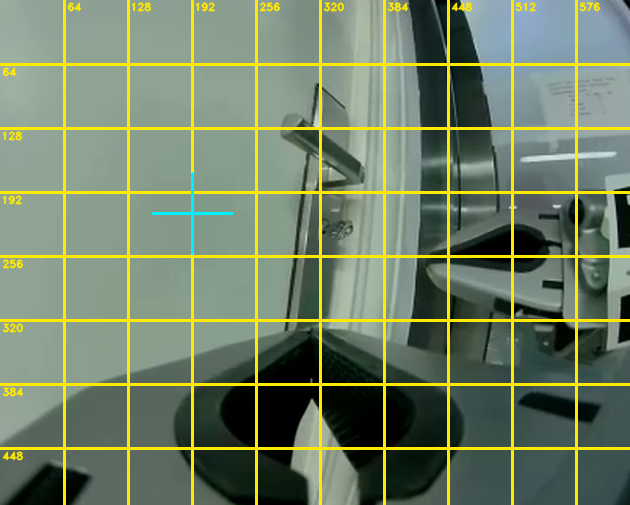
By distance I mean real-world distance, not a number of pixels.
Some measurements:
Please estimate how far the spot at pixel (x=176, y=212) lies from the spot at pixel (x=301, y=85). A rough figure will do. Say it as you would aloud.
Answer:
twenty-two centimetres
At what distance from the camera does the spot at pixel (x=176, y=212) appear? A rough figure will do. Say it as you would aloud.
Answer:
seventeen centimetres
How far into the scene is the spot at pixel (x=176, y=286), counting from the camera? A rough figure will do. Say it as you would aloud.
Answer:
eighteen centimetres
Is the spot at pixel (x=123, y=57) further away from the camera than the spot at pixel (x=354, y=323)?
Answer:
no
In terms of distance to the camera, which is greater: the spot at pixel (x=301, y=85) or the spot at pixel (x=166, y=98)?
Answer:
the spot at pixel (x=301, y=85)
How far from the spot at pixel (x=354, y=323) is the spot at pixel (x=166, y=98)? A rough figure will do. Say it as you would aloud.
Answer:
thirty-six centimetres
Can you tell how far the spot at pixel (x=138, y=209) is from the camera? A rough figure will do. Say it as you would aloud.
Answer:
fifteen centimetres
